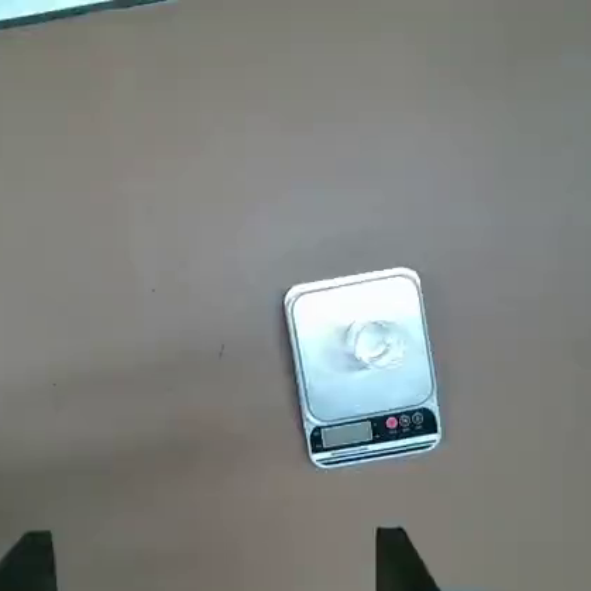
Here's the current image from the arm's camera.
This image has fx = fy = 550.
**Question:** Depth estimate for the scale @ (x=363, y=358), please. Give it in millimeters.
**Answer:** Roughly 570 mm

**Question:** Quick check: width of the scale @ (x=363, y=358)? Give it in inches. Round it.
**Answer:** Roughly 6 in

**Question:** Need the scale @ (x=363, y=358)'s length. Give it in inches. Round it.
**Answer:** Roughly 8 in

